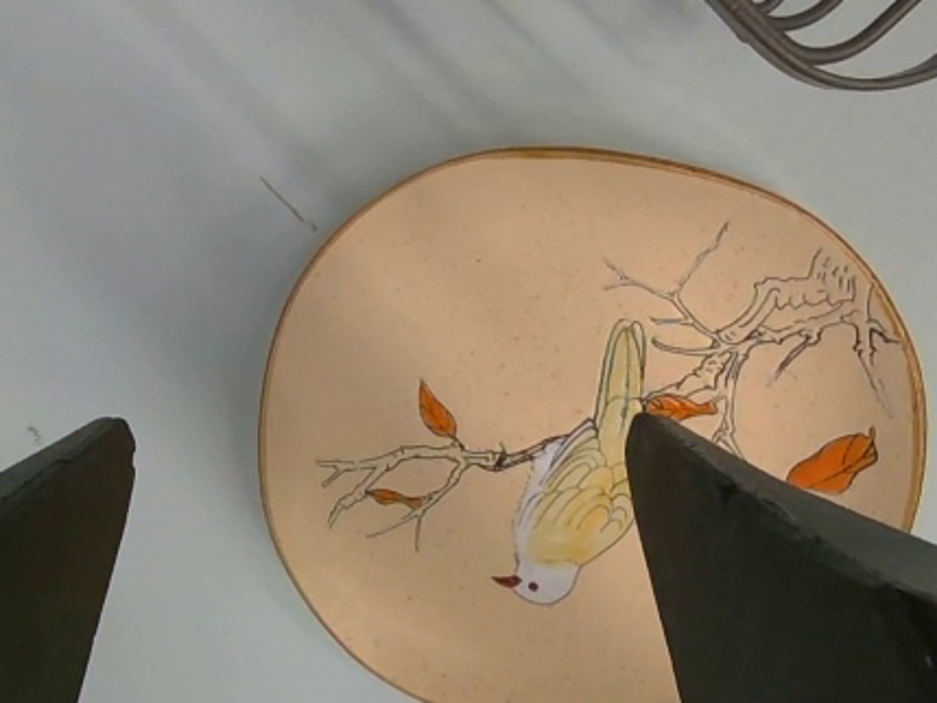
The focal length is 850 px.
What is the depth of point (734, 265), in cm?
24.6
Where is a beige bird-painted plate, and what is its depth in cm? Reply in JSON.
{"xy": [555, 356], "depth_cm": 26.8}
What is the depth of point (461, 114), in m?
0.265
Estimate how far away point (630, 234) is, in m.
0.249
